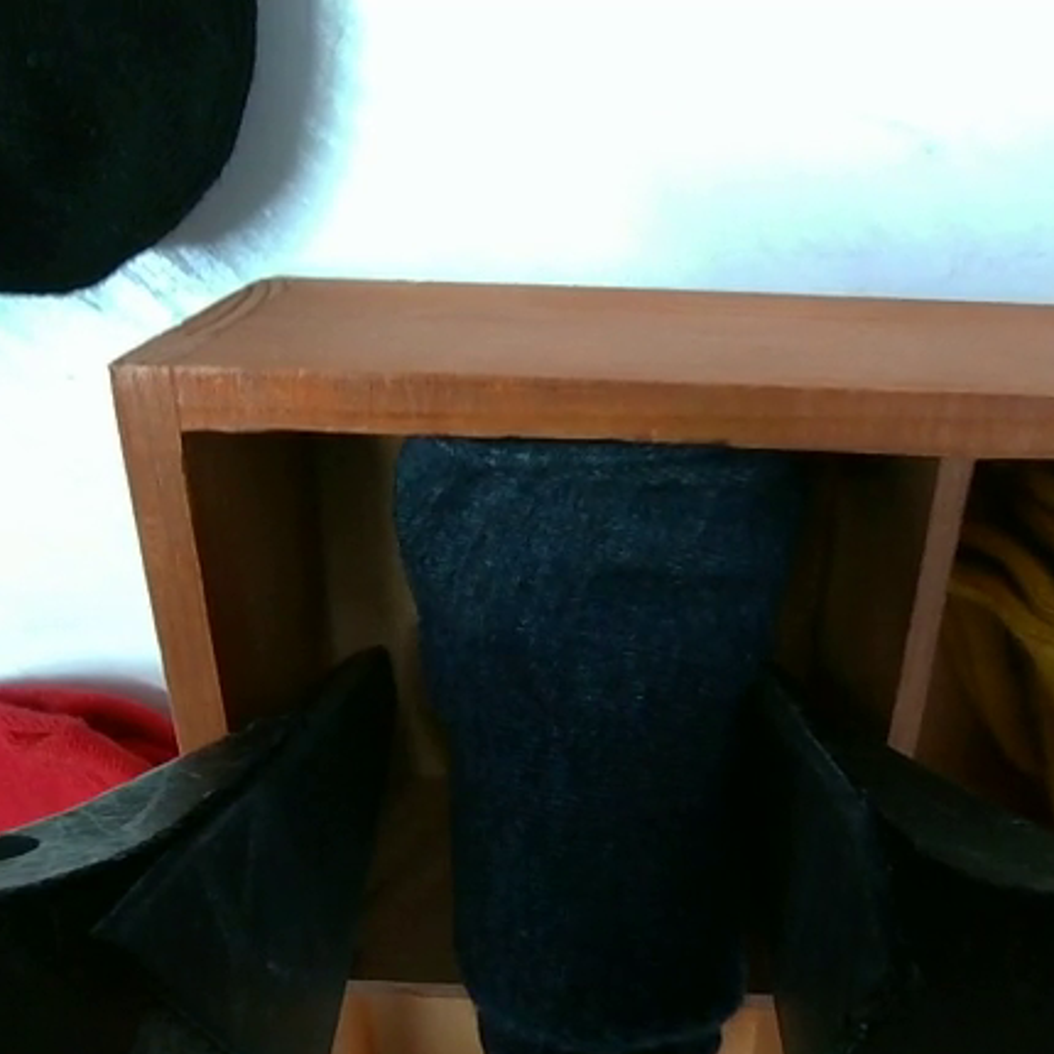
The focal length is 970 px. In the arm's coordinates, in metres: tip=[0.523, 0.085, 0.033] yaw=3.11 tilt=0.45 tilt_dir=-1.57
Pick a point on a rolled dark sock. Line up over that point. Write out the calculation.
Rolled dark sock: at (599, 925)
Spot straight below the gripper: (558, 670)
Offset right in the image ≈ 0.006 m
Offset up in the image ≈ -0.011 m
Image right, in the arm's axes = (cos(yaw), sin(yaw)) = (cos(3.11), sin(3.11)) = (-1.000, 0.032)
Image up, in the arm's axes = (-sin(yaw), cos(yaw)) = (-0.032, -1.000)
Move = offset right × image right + offset up × image up = 0.006 × (-1.000, 0.032) + (-0.011) × (-0.032, -1.000) = (-0.006, 0.011) m
New position = tip + move = (0.523, 0.085) + (-0.006, 0.011) = (0.517, 0.096) m
Length of the move = √((-0.006)² + 0.011²) = 0.013 m
Lined up before the move (within 0.02 m)? 0.013 < 0.02, so yes
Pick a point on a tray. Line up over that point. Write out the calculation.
Tray: at (721, 361)
Spot straight below the gripper: (558, 670)
Offset right in the image ≈ 0.019 m
Offset up in the image ≈ 0.055 m
Image right, in the arm's axes = (cos(yaw), sin(yaw)) = (cos(3.11), sin(3.11)) = (-1.000, 0.032)
Image up, in the arm's axes = (-sin(yaw), cos(yaw)) = (-0.032, -1.000)
Move = offset right × image right + offset up × image up = 0.019 × (-1.000, 0.032) + 0.055 × (-0.032, -1.000) = (-0.021, -0.054) m
New position = tip + move = (0.523, 0.085) + (-0.021, -0.054) = (0.502, 0.031) m
Length of the move = √((-0.021)² + (-0.054)²) = 0.058 m
Lined up before the move (within 0.02 m)? 0.058 ≥ 0.02, so no
